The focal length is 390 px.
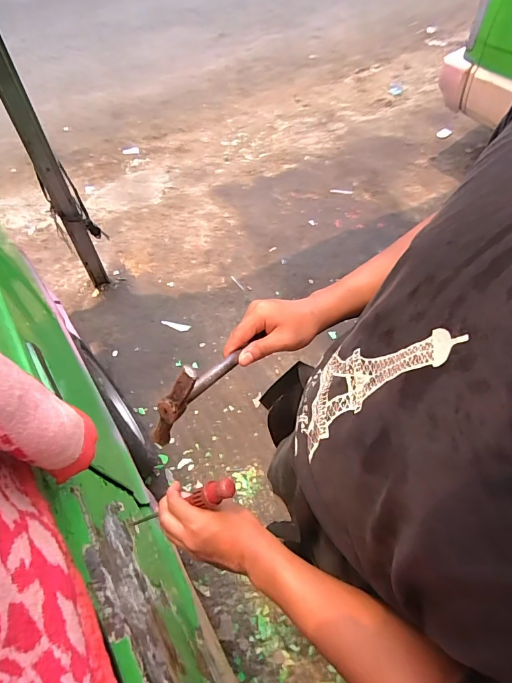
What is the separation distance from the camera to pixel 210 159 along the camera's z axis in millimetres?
2560

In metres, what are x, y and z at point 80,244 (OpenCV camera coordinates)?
(-0.713, -0.395, 1.563)

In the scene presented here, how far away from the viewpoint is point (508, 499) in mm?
177

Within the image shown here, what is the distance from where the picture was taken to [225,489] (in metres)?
0.424

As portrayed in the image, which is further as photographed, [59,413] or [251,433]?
[251,433]

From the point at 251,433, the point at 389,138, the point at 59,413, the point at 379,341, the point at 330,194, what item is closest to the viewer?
the point at 379,341

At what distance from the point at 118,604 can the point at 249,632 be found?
2.943ft

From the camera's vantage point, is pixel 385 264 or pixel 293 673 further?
pixel 293 673

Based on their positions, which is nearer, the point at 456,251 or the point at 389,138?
the point at 456,251

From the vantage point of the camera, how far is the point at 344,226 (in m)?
2.007

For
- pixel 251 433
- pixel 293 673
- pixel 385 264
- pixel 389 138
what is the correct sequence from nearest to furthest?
pixel 385 264 < pixel 293 673 < pixel 251 433 < pixel 389 138

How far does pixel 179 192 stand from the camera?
228.8 cm

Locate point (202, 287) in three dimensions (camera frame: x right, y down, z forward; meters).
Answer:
(-0.249, -0.249, 1.785)

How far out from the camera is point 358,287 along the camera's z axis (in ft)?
1.540

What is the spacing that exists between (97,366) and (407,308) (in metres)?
1.264

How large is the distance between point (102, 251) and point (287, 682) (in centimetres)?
183.9

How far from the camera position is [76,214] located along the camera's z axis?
4.726 feet

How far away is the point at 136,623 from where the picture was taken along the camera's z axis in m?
0.403

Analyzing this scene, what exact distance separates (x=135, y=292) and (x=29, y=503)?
148.7 centimetres

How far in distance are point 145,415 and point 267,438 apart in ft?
1.510

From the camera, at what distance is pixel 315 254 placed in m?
1.867

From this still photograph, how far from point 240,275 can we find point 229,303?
186mm

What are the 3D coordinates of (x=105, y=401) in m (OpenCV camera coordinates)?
(-0.393, 0.154, 1.004)
